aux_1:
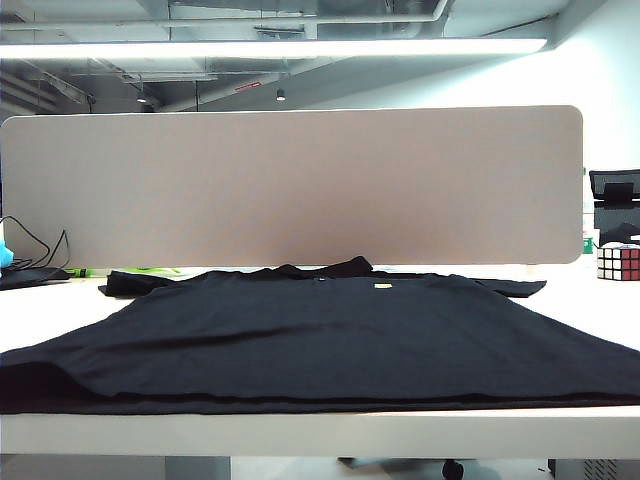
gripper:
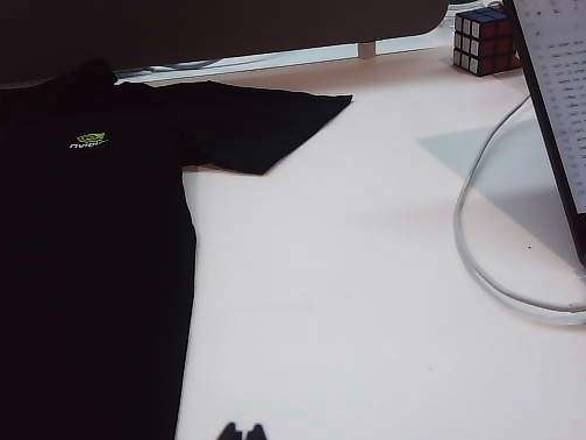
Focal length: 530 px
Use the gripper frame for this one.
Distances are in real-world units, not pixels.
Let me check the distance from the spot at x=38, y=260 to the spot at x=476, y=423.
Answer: Approximately 11.2 inches.
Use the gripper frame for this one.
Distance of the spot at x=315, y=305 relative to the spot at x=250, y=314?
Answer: Approximately 1.5 inches.
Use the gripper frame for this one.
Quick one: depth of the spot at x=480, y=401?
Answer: Approximately 9.6 inches.
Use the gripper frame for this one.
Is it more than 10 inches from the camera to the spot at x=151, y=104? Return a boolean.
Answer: True
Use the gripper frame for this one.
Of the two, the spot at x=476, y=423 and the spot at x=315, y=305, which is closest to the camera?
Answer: The spot at x=476, y=423.
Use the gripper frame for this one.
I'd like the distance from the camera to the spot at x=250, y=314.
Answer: Approximately 12.2 inches.
